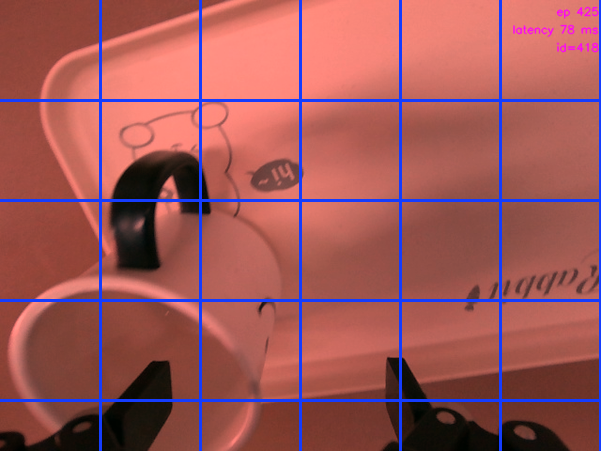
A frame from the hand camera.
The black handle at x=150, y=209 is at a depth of 12 cm.
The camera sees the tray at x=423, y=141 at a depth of 18 cm.
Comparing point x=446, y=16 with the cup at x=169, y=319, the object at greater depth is the cup at x=169, y=319.
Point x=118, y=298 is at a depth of 18 cm.
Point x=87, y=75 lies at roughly 18 cm from the camera.
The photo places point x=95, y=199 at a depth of 20 cm.
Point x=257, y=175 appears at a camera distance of 19 cm.
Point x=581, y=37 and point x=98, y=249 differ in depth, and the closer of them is point x=581, y=37.
